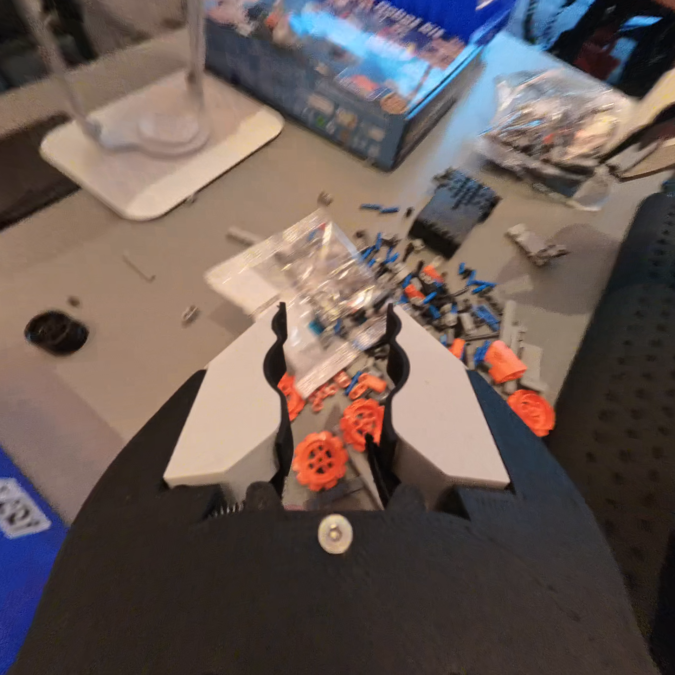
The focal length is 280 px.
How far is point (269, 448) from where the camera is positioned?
6.9 centimetres

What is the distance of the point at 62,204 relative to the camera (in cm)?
28.0

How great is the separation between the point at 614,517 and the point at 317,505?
0.730ft

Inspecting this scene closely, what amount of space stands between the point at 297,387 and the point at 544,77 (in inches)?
18.84

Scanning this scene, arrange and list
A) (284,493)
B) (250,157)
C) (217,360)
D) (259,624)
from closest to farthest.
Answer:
(259,624)
(217,360)
(284,493)
(250,157)

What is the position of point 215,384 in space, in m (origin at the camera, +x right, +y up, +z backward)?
(-0.037, -0.014, -0.086)

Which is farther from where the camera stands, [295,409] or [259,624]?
[295,409]

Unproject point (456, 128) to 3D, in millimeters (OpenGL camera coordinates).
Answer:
(172, 302, -409)

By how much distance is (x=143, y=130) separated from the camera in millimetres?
315

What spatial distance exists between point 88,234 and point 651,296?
22.77 inches

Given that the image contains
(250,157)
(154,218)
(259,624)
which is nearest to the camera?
(259,624)

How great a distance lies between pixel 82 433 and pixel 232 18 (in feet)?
1.54

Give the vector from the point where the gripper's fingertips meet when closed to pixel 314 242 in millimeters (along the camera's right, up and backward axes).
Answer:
(-22, 76, -120)

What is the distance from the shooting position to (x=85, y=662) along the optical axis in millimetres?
37

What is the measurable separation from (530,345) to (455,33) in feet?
1.46

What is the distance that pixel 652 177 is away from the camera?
42.2cm

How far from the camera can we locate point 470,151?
0.39 meters

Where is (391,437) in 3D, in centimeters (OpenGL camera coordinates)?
(1.3, -2.5, -7.1)

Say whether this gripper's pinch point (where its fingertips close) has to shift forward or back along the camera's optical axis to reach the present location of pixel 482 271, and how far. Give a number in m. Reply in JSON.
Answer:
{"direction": "forward", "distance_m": 0.163}

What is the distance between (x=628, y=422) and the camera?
0.800 feet

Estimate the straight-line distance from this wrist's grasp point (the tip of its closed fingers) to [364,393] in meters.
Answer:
0.11

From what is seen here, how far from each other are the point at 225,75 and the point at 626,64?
2082mm

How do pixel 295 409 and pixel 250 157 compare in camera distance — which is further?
pixel 250 157

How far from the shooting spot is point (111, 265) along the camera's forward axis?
0.26m

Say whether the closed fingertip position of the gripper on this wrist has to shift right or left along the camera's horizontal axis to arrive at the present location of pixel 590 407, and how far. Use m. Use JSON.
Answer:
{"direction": "right", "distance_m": 0.220}

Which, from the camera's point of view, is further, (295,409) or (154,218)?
(154,218)

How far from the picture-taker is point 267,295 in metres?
0.23
